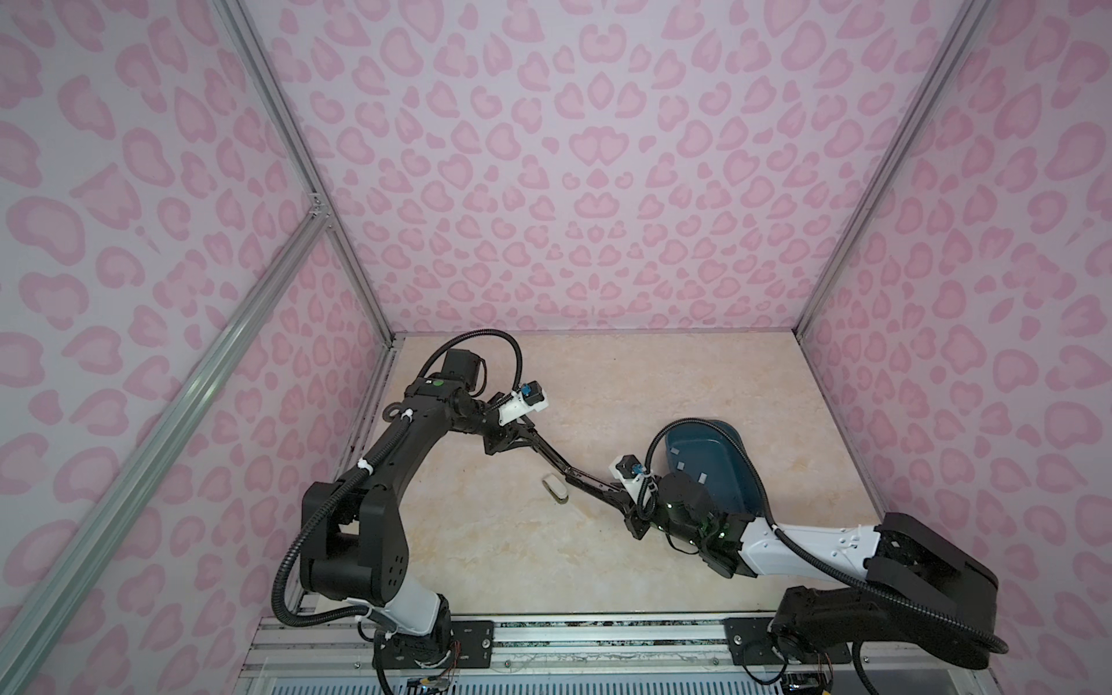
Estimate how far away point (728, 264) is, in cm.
110.3
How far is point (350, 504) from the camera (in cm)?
47.5
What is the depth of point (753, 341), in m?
1.214
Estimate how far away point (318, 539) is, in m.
0.448
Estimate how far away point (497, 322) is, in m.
1.247
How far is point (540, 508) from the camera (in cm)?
91.1
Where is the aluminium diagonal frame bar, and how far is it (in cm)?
(287, 259), 81.7 cm
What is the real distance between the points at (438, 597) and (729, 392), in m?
0.801
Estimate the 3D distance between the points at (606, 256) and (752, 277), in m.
0.391
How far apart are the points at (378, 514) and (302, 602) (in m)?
0.571
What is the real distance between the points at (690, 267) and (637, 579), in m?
0.742
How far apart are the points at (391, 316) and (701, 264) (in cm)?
85.5
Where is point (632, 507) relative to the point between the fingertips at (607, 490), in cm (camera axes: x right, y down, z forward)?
3.4, 0.4, -8.8
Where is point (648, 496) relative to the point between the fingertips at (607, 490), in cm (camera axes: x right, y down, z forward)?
6.4, -1.2, -8.1
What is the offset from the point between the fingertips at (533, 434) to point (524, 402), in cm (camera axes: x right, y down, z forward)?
-0.5, -7.0, -10.9
